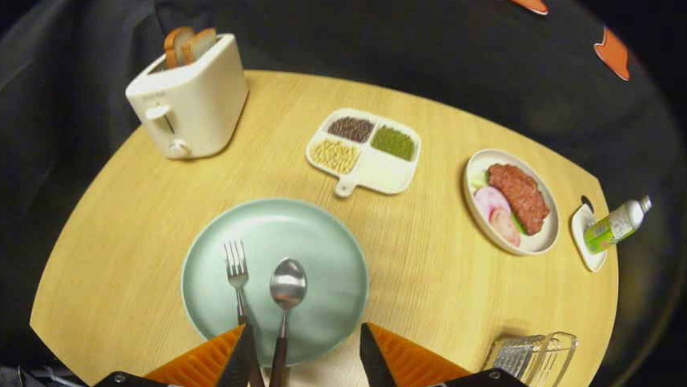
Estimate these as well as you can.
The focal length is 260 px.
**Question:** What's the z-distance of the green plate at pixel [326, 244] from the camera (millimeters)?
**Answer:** Looks like 315 mm.

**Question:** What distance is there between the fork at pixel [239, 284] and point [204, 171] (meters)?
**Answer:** Best guess: 0.23 m.

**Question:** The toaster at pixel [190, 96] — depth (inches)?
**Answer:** Its depth is about 11 in.

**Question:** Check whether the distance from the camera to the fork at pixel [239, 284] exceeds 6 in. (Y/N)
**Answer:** Y

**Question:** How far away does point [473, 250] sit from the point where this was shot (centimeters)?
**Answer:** Looks like 33 cm.

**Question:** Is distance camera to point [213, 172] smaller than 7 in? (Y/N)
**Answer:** N

